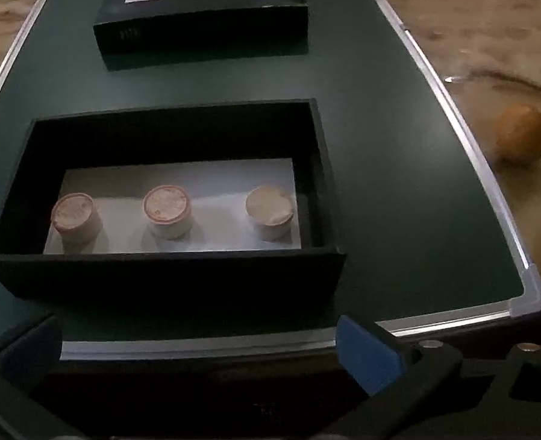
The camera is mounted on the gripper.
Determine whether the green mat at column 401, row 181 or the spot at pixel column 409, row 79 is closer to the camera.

green mat at column 401, row 181

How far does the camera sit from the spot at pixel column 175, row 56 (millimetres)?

521

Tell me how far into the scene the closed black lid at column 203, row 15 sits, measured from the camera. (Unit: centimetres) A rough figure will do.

50

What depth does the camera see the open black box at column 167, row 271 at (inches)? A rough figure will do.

12

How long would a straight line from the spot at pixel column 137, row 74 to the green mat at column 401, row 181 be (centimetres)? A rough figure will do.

32

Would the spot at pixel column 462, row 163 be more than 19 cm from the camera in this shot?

Yes

